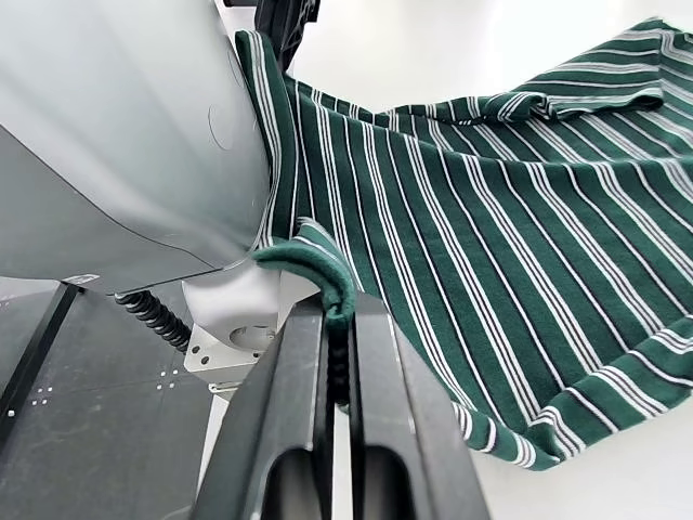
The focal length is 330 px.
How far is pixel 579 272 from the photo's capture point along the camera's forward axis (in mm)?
198

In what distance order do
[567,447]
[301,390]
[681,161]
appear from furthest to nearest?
1. [681,161]
2. [567,447]
3. [301,390]

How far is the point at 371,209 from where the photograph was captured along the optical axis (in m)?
0.240

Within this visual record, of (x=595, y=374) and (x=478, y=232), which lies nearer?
(x=595, y=374)

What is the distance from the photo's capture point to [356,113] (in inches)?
11.78

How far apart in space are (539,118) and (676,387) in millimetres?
227

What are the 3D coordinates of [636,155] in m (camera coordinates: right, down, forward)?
(0.211, -0.089, 0.237)

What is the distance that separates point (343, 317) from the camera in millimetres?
75

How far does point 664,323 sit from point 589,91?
0.715 feet

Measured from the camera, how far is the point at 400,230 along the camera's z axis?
0.231 metres

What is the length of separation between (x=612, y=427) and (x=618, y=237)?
0.119 metres

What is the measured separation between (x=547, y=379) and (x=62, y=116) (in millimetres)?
230

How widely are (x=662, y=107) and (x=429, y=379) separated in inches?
13.56

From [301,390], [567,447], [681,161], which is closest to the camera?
[301,390]

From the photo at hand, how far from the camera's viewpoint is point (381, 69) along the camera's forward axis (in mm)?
385

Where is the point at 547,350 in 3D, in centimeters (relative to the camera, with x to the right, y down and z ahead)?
(10.9, 3.9, 17.8)

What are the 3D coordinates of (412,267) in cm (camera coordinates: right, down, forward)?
(4.3, -0.7, 21.4)

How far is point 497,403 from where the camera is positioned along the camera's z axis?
0.170 metres

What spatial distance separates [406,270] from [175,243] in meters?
0.133

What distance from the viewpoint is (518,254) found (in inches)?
8.32

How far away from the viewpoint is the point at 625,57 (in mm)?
289

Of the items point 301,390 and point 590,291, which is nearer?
point 301,390
